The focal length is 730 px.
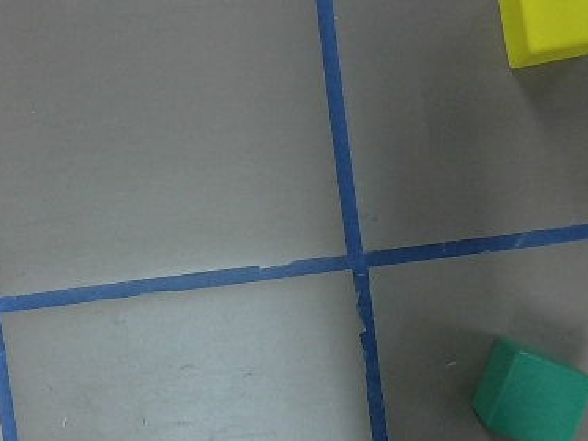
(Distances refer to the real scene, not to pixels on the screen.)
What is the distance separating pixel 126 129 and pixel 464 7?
0.735ft

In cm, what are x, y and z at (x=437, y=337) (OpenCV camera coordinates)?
(9.2, 7.5, 46.4)

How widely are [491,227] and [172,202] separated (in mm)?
203

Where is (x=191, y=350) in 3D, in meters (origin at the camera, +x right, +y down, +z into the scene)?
(-0.066, 0.084, 0.470)

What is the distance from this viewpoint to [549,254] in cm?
46.0

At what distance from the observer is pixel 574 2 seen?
40.6 cm

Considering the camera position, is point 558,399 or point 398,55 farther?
point 398,55

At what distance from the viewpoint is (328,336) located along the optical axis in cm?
46.6

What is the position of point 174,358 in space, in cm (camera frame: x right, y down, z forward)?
(-7.7, 8.9, 47.1)

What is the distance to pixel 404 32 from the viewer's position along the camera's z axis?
0.459 metres

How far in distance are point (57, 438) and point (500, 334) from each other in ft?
0.969

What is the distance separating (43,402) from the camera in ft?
1.558

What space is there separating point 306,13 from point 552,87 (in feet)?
0.524

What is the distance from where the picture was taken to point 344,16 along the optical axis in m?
0.460

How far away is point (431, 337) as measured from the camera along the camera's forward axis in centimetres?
46.4

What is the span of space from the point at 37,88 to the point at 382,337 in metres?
0.270

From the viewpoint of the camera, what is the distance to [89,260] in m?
0.471

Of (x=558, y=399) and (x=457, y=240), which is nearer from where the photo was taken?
(x=558, y=399)

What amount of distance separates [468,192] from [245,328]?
0.546 ft

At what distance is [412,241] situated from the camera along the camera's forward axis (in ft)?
1.518

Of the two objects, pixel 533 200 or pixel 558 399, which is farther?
pixel 533 200
